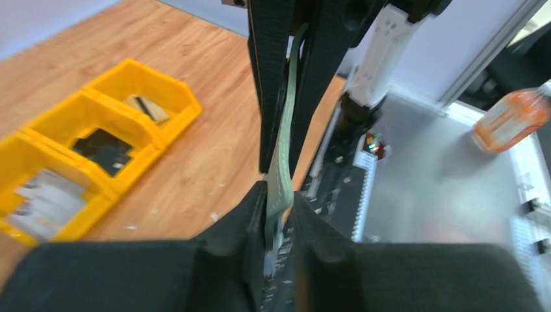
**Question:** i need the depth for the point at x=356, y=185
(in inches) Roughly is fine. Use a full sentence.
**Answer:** Relative to the camera, the point at x=356, y=185 sits at a depth of 24 in.

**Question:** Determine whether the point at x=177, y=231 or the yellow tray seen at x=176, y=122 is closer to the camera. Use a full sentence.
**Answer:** The point at x=177, y=231 and the yellow tray seen at x=176, y=122 differ in depth, and the closer of them is the point at x=177, y=231.

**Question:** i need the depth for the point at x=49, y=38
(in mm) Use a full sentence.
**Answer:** From the viewpoint of this photo, the point at x=49, y=38 is 676 mm away.

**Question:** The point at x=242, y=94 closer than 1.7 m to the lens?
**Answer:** yep

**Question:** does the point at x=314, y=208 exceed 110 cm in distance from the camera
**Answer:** nope

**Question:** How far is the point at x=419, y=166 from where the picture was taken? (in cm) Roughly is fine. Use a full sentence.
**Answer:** Measured from the camera, the point at x=419, y=166 is 68 cm away.

